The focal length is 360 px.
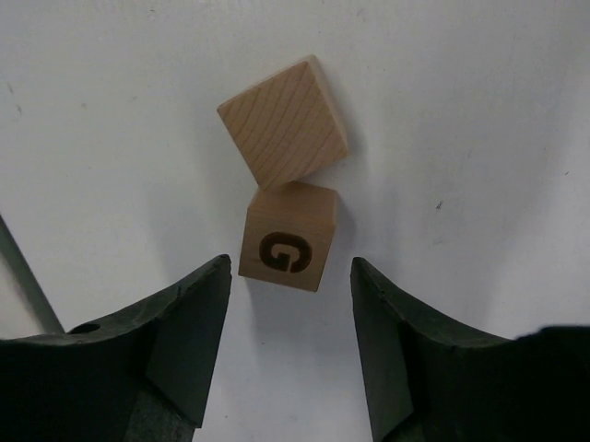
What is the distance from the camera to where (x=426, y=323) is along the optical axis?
79 millimetres

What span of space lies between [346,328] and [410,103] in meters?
0.108

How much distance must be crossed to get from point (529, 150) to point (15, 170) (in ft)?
0.680

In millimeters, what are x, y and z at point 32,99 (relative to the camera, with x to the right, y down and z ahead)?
(-104, -46, 138)

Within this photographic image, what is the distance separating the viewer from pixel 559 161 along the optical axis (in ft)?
0.430

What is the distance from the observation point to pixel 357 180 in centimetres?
14.2

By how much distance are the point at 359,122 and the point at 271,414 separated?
0.583 ft

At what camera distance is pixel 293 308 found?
175mm

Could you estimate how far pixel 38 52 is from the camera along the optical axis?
0.427 ft

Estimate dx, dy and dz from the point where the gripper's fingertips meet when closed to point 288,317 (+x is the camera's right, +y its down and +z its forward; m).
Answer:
(-0.002, 0.030, 0.028)

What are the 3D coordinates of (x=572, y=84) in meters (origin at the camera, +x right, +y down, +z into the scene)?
(0.090, -0.045, 0.119)

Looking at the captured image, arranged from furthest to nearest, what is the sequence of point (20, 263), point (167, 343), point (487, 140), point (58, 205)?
point (20, 263) → point (58, 205) → point (487, 140) → point (167, 343)

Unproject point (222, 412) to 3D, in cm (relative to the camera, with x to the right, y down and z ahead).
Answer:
(-4.8, 11.7, 21.8)

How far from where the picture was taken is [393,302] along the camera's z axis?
0.094m

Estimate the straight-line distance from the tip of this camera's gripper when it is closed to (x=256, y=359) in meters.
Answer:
0.074

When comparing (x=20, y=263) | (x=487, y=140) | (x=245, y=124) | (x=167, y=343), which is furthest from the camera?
(x=20, y=263)

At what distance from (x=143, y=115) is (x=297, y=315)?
4.38 inches

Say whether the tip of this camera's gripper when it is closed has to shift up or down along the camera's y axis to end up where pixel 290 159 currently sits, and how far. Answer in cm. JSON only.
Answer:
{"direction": "up", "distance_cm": 3.6}

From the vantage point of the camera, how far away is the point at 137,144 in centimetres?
14.3

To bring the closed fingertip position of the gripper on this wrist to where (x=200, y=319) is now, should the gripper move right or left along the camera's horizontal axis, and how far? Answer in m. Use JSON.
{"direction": "left", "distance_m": 0.025}

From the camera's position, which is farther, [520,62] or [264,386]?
[264,386]

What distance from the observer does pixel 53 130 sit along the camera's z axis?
0.471 feet

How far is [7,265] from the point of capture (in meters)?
0.179

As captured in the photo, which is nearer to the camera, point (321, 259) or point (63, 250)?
point (321, 259)

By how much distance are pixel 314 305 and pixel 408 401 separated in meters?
0.107

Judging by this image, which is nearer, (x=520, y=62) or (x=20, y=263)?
(x=520, y=62)
